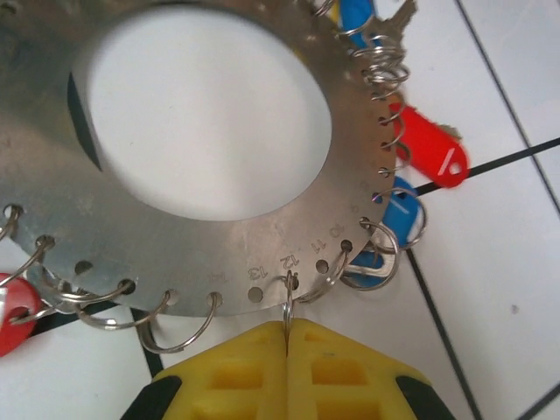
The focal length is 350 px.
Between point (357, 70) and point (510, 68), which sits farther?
point (510, 68)

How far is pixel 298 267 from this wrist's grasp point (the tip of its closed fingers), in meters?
0.03

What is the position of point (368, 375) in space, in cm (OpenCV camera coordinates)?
(1.6, 3.0, 6.4)

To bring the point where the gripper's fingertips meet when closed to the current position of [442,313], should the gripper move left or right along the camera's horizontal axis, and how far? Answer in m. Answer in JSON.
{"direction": "right", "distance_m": 0.062}

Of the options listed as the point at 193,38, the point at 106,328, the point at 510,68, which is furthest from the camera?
the point at 510,68

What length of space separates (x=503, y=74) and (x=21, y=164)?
225mm

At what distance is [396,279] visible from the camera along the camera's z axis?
0.13 metres

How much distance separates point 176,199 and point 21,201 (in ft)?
0.14

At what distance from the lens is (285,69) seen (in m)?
0.14

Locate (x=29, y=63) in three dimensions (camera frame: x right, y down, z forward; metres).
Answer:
(-0.075, -0.045, 0.102)

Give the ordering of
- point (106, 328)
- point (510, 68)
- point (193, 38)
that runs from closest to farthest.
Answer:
1. point (106, 328)
2. point (193, 38)
3. point (510, 68)

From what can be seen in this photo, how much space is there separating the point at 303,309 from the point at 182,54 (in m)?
0.10

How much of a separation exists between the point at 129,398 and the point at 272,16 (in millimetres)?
144

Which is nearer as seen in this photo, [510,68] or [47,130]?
[47,130]

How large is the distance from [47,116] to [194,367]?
0.282ft

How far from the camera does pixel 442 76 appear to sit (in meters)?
0.17

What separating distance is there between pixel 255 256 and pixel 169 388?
52 millimetres

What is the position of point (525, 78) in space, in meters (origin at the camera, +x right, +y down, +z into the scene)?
(0.140, -0.077, 0.194)

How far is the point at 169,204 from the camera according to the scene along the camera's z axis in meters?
0.11

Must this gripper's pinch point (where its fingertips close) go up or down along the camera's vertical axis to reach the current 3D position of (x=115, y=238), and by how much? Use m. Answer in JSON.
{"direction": "up", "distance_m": 0.027}

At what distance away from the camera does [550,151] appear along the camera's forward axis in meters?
0.19

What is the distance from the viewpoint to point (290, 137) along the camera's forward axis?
0.433 feet

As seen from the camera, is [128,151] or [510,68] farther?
[510,68]

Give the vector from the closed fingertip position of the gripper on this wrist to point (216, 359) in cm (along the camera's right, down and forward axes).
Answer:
(-1.5, -0.5, -2.3)

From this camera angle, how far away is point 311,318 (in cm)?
11.7

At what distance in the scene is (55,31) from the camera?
108 mm

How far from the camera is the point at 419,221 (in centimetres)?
14.3
